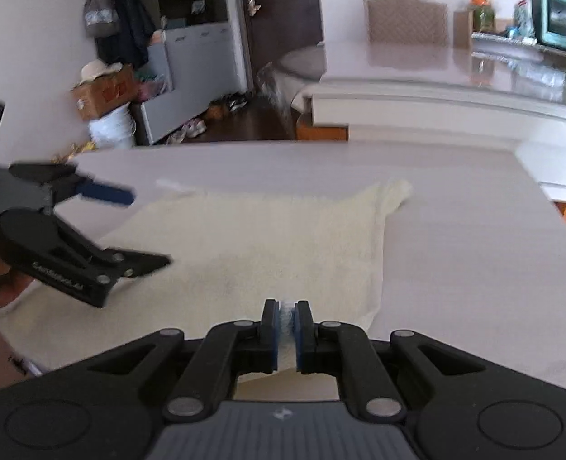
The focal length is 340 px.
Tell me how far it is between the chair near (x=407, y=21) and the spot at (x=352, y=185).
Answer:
1449 millimeters
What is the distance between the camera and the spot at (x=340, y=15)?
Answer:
1524 millimeters
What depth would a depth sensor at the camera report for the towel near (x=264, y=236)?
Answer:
277 millimeters
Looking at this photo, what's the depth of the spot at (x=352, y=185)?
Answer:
340 millimeters
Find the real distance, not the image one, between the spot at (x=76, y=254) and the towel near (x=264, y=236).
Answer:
150 millimeters
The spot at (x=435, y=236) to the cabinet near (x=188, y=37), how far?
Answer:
2765 millimeters
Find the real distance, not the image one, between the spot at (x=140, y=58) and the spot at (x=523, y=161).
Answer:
2475 millimeters
